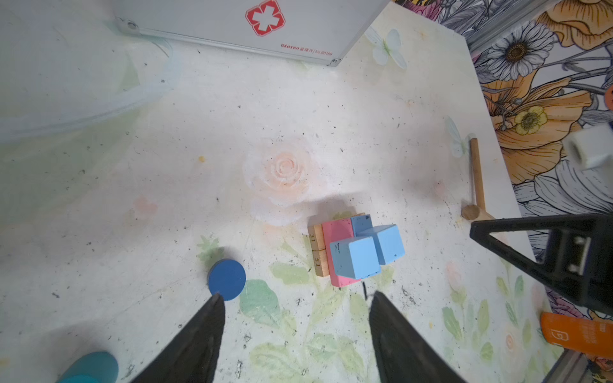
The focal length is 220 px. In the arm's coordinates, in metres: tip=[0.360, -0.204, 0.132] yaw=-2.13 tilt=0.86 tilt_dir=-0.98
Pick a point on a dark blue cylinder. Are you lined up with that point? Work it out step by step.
Dark blue cylinder: pixel (227, 279)
Where the gripper would land, going straight down: (243, 282)
Error right in the picture ~ -0.014 m
Error up in the picture ~ 0.003 m
Picture right, in the arm's axes = (cos(yaw), sin(yaw)) = (cos(-2.13), sin(-2.13)) = (-0.531, -0.848)
Picture up, in the arm's axes = (-sin(yaw), cos(yaw)) = (0.848, -0.531)
Move = error right * picture right + error up * picture up = -0.014 * (-0.531, -0.848) + 0.003 * (0.848, -0.531) = (0.010, 0.010) m
Target = tip + move = (0.360, -0.204) + (0.010, 0.010) = (0.370, -0.194) m
Distance to move = sqrt(0.010**2 + 0.010**2) = 0.014 m
Lined up (within 0.02 m)? 0.014 < 0.02, so yes
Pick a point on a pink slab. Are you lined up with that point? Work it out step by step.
Pink slab: pixel (338, 232)
Where the gripper would land, going straight down: (243, 282)
Error right in the picture ~ 0.089 m
Error up in the picture ~ 0.042 m
Picture right, in the arm's axes = (cos(yaw), sin(yaw)) = (cos(-2.13), sin(-2.13)) = (-0.531, -0.848)
Picture up, in the arm's axes = (-sin(yaw), cos(yaw)) = (0.848, -0.531)
Move = error right * picture right + error up * picture up = 0.089 * (-0.531, -0.848) + 0.042 * (0.848, -0.531) = (-0.012, -0.098) m
Target = tip + move = (0.360, -0.204) + (-0.012, -0.098) = (0.348, -0.302) m
Distance to move = sqrt((-0.012)**2 + (-0.098)**2) = 0.099 m
Lined up (within 0.02 m)? 0.099 >= 0.02, so no
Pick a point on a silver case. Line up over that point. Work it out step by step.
Silver case: pixel (231, 23)
Where the gripper would land, going straight down: (243, 282)
Error right in the picture ~ -0.033 m
Error up in the picture ~ 0.227 m
Picture right, in the arm's axes = (cos(yaw), sin(yaw)) = (cos(-2.13), sin(-2.13)) = (-0.531, -0.848)
Picture up, in the arm's axes = (-sin(yaw), cos(yaw)) = (0.848, -0.531)
Move = error right * picture right + error up * picture up = -0.033 * (-0.531, -0.848) + 0.227 * (0.848, -0.531) = (0.210, -0.093) m
Target = tip + move = (0.360, -0.204) + (0.210, -0.093) = (0.570, -0.297) m
Distance to move = sqrt(0.210**2 + (-0.093)**2) = 0.230 m
Lined up before the move (within 0.02 m)? 0.230 >= 0.02, so no
